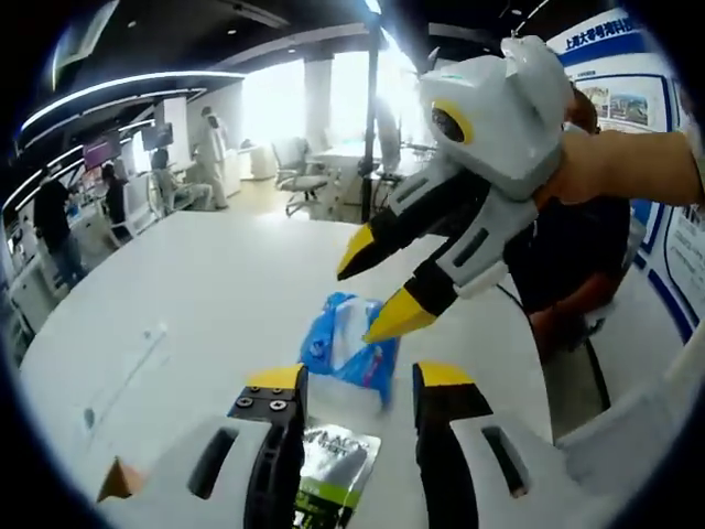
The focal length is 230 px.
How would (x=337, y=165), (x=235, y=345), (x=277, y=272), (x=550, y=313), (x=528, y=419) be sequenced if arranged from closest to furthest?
(x=528, y=419) → (x=235, y=345) → (x=277, y=272) → (x=550, y=313) → (x=337, y=165)

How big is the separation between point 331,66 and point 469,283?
16.311ft

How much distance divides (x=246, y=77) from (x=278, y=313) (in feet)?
18.405

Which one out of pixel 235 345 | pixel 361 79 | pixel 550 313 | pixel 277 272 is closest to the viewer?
pixel 235 345

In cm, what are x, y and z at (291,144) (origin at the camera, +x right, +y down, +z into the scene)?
(-81.8, -137.7, 240.5)

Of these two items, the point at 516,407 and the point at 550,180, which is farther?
the point at 516,407

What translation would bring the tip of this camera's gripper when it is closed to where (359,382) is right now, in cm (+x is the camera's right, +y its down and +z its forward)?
(0.1, 6.4, 7.6)

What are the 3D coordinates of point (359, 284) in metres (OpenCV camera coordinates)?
(-0.002, 0.038, 0.392)

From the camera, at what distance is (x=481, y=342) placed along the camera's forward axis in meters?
0.284

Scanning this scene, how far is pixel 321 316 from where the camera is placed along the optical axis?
25.8 centimetres

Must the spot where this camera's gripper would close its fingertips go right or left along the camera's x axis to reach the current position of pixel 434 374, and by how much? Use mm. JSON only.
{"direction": "right", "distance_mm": 37}

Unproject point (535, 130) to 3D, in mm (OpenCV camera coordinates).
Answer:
(80, -60, 70)

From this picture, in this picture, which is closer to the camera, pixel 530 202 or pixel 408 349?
pixel 530 202

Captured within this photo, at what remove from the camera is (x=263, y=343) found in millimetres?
280

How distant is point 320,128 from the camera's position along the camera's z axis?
383.7 centimetres

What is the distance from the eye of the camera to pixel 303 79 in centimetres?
344.9

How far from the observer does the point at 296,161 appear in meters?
2.417

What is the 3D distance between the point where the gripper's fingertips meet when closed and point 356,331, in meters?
0.112

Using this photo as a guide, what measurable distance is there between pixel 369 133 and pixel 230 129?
473.1cm

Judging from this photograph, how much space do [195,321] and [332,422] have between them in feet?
0.871

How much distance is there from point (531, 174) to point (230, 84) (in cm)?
595.6

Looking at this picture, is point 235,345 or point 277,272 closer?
point 235,345

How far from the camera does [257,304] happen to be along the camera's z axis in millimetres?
342

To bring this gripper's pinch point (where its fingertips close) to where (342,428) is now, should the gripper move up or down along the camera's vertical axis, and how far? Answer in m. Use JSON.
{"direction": "down", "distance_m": 0.118}

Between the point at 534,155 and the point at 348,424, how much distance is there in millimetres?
263

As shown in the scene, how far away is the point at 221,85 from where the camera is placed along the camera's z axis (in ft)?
11.197

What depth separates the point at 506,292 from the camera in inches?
14.50
